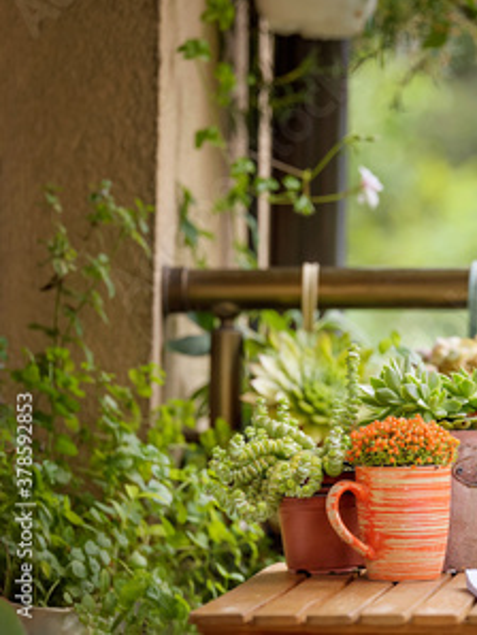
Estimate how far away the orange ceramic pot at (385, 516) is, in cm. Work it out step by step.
Opposite edges: (326, 514), (450, 514)
Physical span ~ 11.5 cm
Span in the image = 450 - 326 = 124 px
Focal length ~ 2580 px
Depth = focal length * physical span / span in the image = 2580 * 11.5 / 124 = 239.3 cm
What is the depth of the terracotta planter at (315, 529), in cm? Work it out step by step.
Opposite edges: (343, 473), (343, 572)
Physical span ~ 9.5 cm
Span in the image = 572 - 473 = 99 px
Depth = focal length * physical span / span in the image = 2580 * 9.5 / 99 = 247.6 cm
